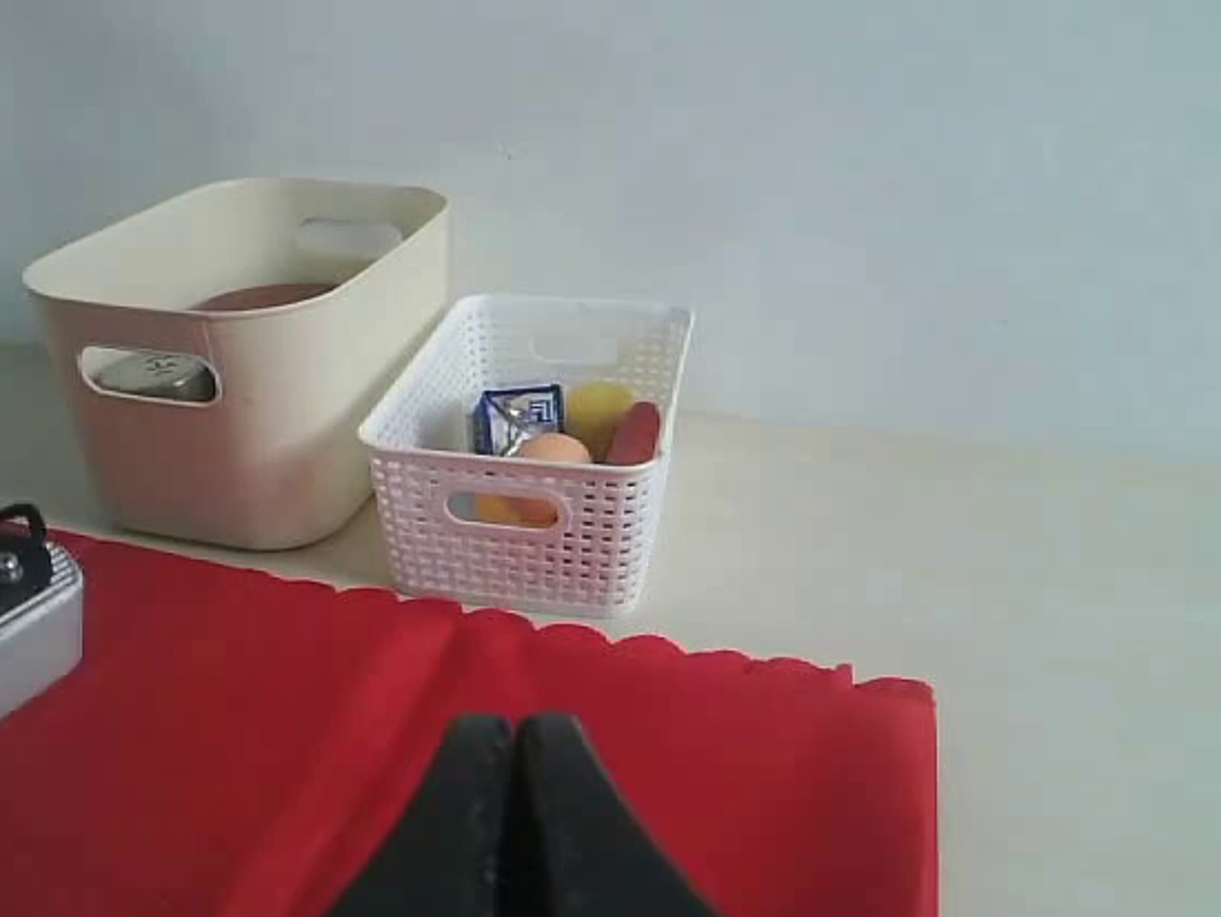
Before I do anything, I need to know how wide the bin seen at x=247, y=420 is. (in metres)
roughly 0.183m
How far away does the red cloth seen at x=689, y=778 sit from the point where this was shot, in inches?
Maybe 17.1in.
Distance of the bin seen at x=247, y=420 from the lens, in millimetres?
About 546mm from the camera.
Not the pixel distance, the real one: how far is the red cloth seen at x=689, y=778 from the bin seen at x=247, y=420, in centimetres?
I get 27.4cm.
